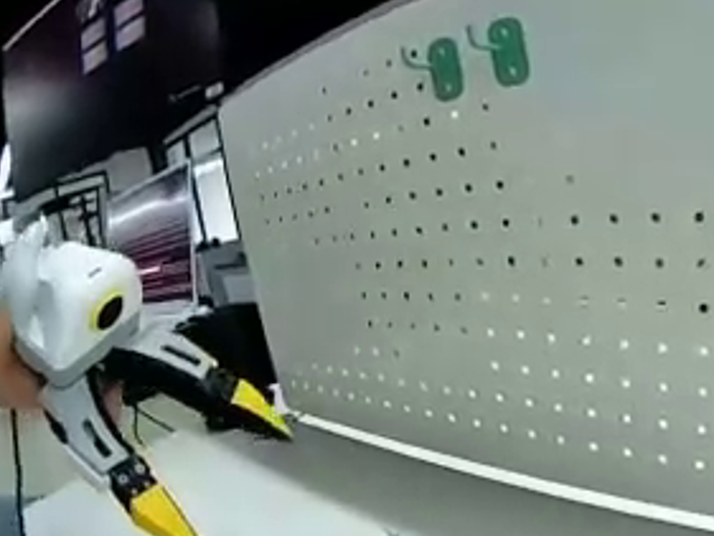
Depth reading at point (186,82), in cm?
71.3 cm

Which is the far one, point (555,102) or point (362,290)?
point (362,290)

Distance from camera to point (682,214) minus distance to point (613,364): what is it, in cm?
-5.1 cm

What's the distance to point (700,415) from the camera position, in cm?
26.2 cm

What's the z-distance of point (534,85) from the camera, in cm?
30.1 cm

